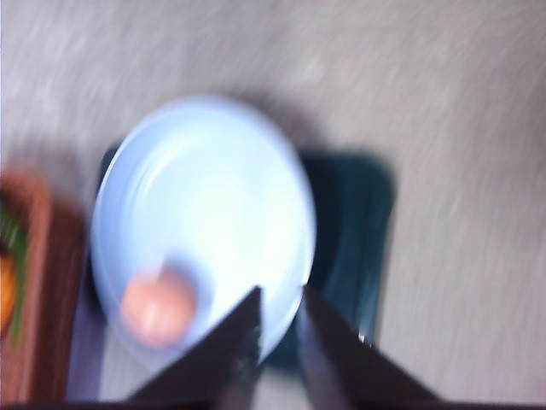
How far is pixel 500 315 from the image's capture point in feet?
0.69

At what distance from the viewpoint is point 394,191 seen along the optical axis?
0.23 metres

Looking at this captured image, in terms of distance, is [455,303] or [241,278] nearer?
[455,303]

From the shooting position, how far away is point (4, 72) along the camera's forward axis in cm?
45.2

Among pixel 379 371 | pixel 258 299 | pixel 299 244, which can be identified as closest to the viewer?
pixel 379 371

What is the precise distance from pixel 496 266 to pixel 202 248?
0.20m

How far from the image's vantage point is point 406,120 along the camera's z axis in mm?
238

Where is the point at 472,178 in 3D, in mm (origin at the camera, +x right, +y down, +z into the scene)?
(109, -15, 220)

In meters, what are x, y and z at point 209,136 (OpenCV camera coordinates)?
(-0.053, -0.050, 0.285)

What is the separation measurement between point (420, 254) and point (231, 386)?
18.5cm

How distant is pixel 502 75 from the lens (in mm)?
216

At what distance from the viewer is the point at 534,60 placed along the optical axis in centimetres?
20.9

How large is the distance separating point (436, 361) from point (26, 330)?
0.961 feet

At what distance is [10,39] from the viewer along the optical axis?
1.480 feet

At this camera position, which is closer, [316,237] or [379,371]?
[379,371]

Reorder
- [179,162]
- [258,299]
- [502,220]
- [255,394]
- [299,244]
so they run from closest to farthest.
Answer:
[258,299] < [502,220] < [299,244] < [255,394] < [179,162]

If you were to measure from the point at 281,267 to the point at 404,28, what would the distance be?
173 millimetres

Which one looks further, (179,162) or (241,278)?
(179,162)

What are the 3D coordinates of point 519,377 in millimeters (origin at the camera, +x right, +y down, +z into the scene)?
(126, 92, 204)

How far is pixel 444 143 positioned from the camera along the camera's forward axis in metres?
0.23

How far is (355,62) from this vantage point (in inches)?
10.05

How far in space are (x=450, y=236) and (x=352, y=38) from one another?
0.14 m
